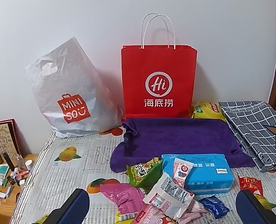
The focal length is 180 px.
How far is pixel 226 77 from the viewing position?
66.0cm

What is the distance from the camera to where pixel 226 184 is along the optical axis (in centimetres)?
31.9

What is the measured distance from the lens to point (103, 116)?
0.564 meters

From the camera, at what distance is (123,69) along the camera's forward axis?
52.9cm

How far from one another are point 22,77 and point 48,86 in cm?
29.3

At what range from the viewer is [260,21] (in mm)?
541

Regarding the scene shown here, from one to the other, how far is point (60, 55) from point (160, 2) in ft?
1.259

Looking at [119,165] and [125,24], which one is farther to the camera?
[125,24]

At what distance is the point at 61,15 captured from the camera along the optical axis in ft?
1.785

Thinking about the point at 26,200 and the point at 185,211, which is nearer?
the point at 185,211

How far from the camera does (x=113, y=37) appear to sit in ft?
1.949

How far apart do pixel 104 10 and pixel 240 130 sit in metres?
0.615

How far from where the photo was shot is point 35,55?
600mm

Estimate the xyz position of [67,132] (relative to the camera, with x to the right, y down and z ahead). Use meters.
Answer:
(-0.241, 0.061, 0.566)

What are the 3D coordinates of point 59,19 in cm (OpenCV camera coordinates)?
(-30.5, -35.5, 55.1)

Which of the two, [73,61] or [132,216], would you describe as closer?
[132,216]

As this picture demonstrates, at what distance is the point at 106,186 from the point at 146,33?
0.514 m

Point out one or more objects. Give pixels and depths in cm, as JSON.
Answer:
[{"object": "red paper bag", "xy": [159, 82], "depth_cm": 54.6}]
